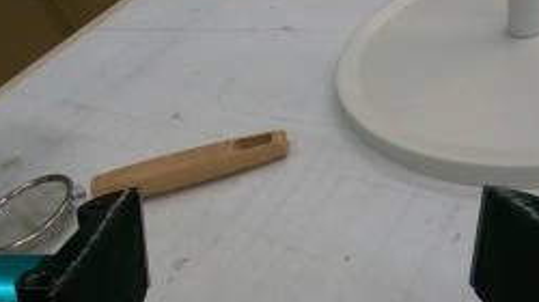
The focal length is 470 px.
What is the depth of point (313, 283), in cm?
19.6
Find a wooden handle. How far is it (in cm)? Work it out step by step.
Position in the image: (171, 171)
Opposite edges: (90, 192), (285, 144)
Size in the image = √((285 - 90)² + (192 - 144)²) = 201 px
Actual size ≈ 11.7 cm
Depth = focal length · actual size / size in the image = 470 · 11.7 / 201 = 27.4 cm
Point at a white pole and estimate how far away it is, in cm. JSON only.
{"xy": [524, 18], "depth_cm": 23.5}
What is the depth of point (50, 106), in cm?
45.1
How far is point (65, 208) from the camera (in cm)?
29.4
